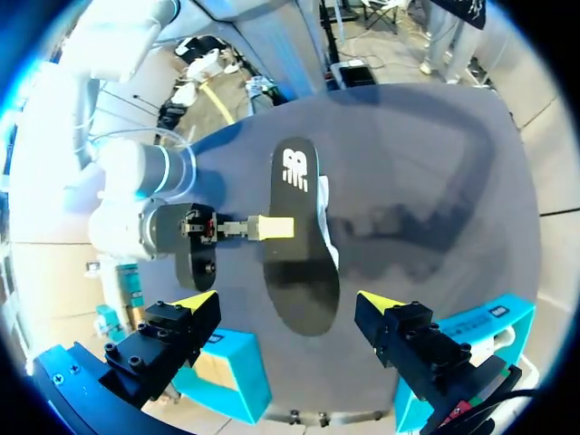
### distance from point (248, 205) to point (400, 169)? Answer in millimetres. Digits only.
393

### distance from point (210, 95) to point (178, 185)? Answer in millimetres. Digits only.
1967

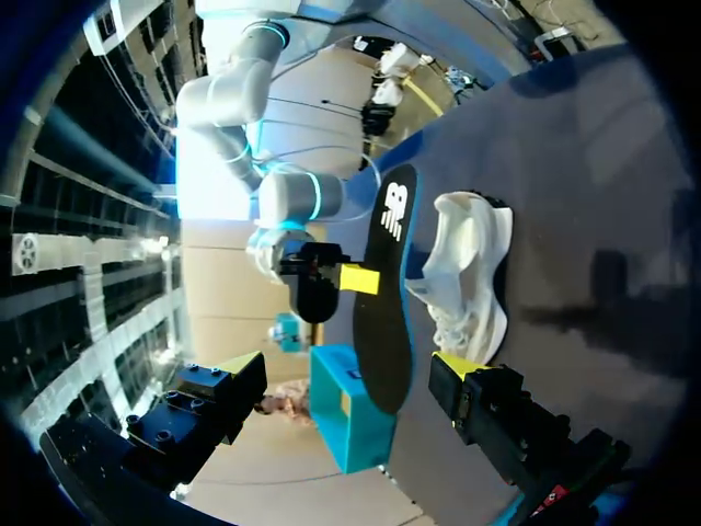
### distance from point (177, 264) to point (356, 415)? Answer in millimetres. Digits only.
5660

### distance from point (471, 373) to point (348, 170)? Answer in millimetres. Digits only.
2505

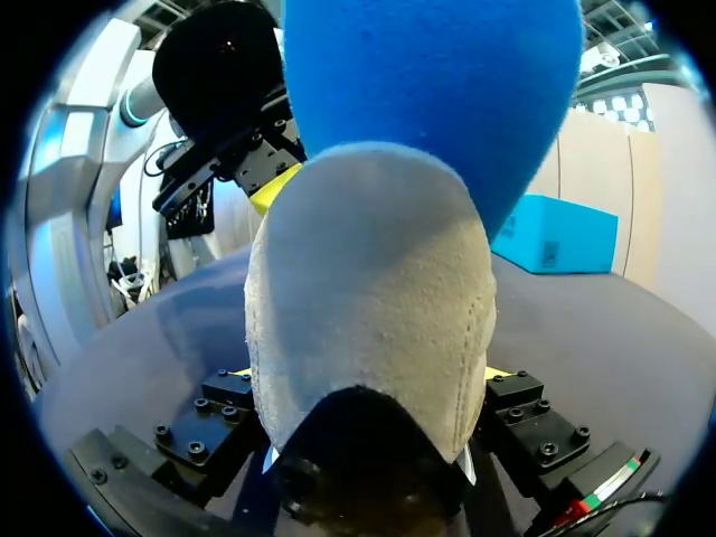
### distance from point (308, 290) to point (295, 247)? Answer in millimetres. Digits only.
11

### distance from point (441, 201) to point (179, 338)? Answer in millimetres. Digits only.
251

